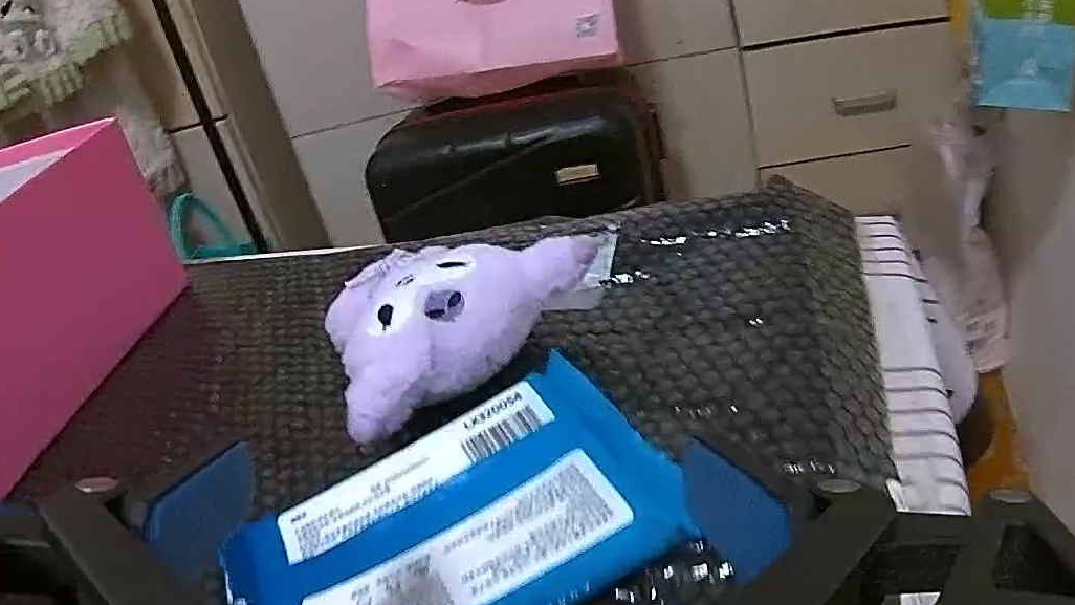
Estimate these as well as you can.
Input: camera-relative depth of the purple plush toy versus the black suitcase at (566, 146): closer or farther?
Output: closer
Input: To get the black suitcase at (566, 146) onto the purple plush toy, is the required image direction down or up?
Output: down
